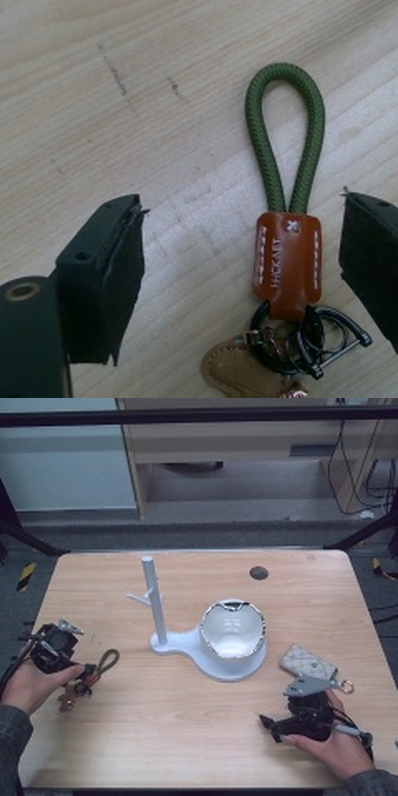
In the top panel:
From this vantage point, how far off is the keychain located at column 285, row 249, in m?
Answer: 0.135 m
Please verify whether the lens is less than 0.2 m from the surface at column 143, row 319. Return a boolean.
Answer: true
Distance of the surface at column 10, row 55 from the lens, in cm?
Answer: 17.3 cm
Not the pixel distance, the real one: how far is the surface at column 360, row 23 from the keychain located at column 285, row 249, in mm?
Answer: 107 mm
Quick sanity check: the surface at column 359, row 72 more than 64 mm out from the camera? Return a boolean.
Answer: true
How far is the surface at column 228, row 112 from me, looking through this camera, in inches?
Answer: 6.2 in
